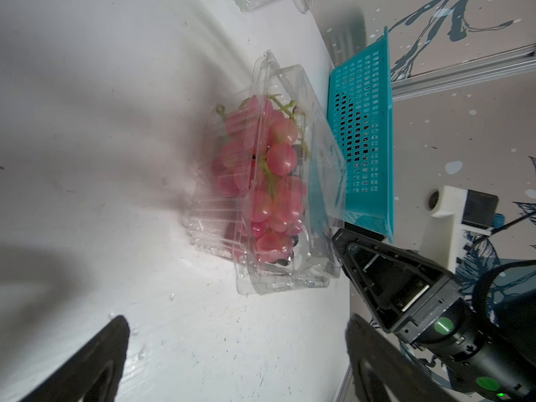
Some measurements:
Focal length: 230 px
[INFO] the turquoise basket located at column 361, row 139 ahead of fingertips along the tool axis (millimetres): 330
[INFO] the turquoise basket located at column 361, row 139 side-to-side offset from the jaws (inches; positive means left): -9
